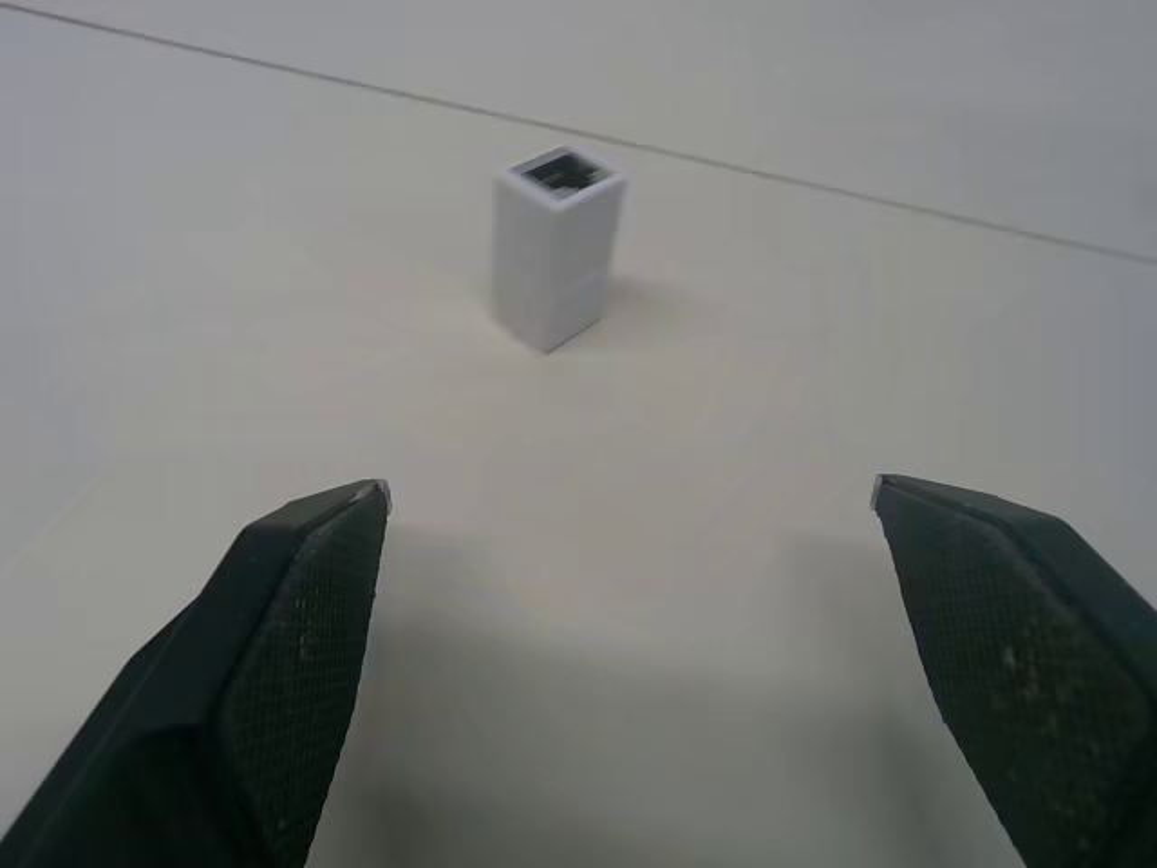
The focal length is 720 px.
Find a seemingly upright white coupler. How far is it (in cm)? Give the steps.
Position in the image: (557, 250)
Opposite edges: (531, 346), (567, 147)
Size in pixels = √((567 − 531)² + (346 − 147)²) = 202 px
Physical size ≈ 4.3 cm
Depth = focal length × physical size / size in pixels = 720 × 4.3 / 202 = 15.3 cm
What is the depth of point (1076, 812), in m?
0.062
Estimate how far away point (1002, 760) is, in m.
0.071
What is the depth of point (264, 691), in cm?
6.3
